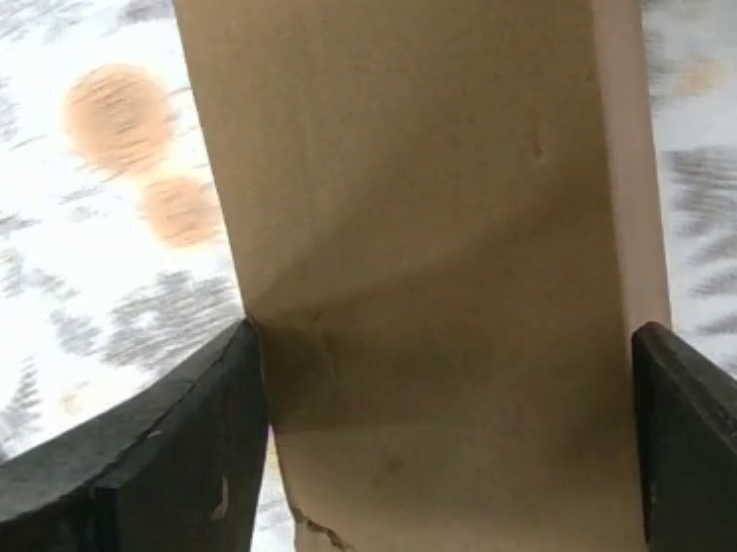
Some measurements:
Measured from the camera, point x=283, y=549 is 38.4 cm away.
The estimated distance from point x=348, y=243 to point x=557, y=233 is 3.2 cm.
Measured point to point, point x=612, y=276 and point x=344, y=525 are 6.4 cm apart.
